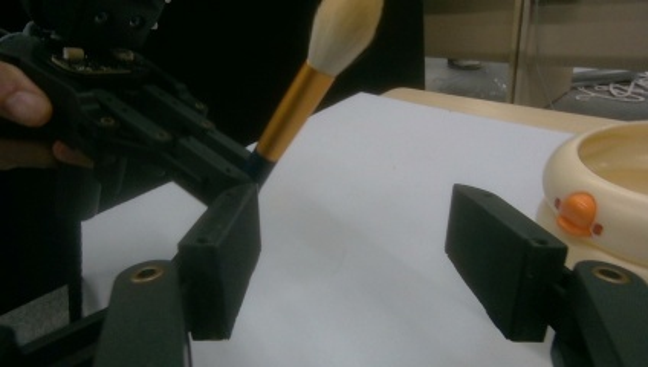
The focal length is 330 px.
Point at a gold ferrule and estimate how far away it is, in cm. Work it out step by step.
Location: (311, 83)
Endpoints: (280, 106), (305, 121)
Size in the image = √((305 - 280)² + (121 - 106)²) = 29 px
Actual size ≈ 1.2 cm
Distance = focal length × actual size / size in the image = 330 × 1.2 / 29 = 13.7 cm
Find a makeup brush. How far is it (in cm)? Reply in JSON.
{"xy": [347, 19], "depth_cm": 11.2}
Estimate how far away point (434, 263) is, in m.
0.263
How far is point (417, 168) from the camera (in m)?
0.382
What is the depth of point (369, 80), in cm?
118.0
